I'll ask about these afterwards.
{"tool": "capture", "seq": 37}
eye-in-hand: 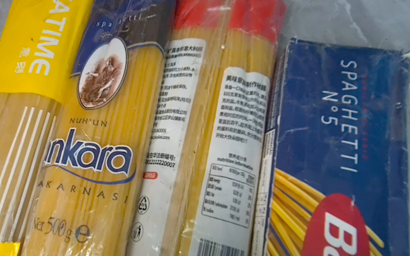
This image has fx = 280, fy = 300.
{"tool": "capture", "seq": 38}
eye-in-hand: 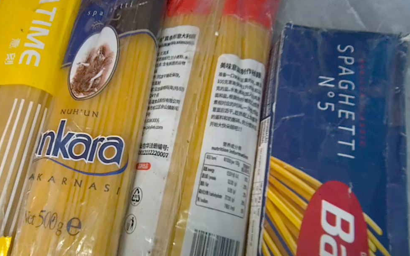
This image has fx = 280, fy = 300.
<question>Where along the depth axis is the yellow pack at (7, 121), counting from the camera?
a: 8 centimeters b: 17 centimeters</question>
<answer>b</answer>
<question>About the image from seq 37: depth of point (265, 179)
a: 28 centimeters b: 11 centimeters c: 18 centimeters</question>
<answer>c</answer>
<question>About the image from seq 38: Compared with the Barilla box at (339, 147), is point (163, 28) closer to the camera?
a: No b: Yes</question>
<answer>a</answer>
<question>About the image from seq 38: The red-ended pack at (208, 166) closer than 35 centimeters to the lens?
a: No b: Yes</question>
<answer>b</answer>
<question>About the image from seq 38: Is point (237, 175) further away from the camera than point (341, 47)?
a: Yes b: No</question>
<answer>b</answer>
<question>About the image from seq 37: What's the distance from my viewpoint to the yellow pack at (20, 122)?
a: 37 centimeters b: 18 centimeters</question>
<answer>b</answer>
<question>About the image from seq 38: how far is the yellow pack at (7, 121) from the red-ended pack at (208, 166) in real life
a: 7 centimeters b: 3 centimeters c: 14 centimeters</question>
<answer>c</answer>
